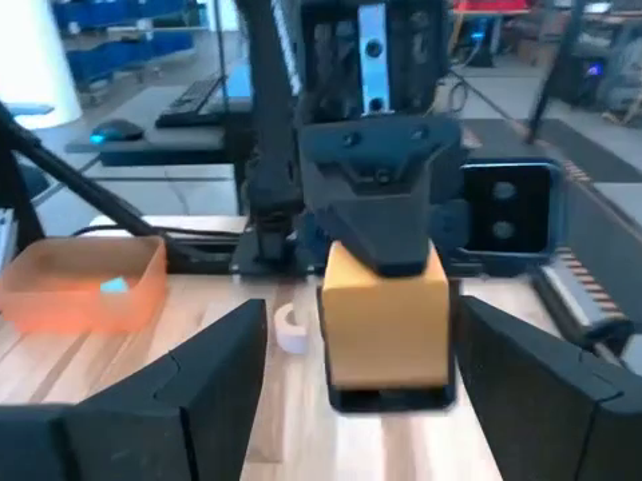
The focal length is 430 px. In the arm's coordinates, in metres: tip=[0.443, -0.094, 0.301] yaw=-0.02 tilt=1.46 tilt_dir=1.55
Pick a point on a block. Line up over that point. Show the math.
Block: pixel (384, 321)
Where the gripper would land: (360, 317)
Error right in the image ≈ 0.006 m
Error up in the image ≈ -0.001 m
Image right, in the arm's axes = (cos(yaw), sin(yaw)) = (cos(-0.02), sin(-0.02)) = (1.000, -0.020)
Image up, in the arm's axes = (-sin(yaw), cos(yaw)) = (0.020, 1.000)
Move = error right · image right + error up · image up = 0.006 · (1.000, -0.020) + (-0.001) · (0.020, 1.000) = (0.006, -0.001) m
Goal = tip + move = (0.443, -0.094) + (0.006, -0.001) = (0.449, -0.095) m
Distance to move = √(0.006² + (-0.001)²) = 0.006 m
Lined up before moving (within 0.02 m)? 0.006 < 0.02, so yes
